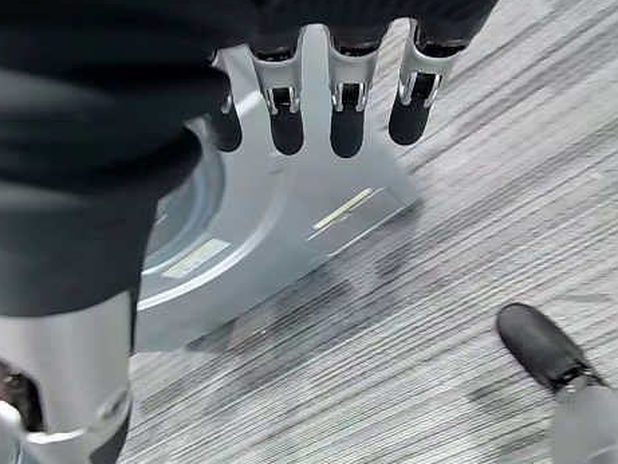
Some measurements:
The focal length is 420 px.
the spot at pixel (362, 421) distance to camera: 25 inches.
depth to the spot at pixel (493, 16): 27 inches.
depth to the spot at pixel (428, 366): 24 inches.
foreground pick, the spot at pixel (531, 350) vs the spot at pixel (83, 393): The spot at pixel (83, 393).
the spot at pixel (250, 421) depth value: 28 inches.
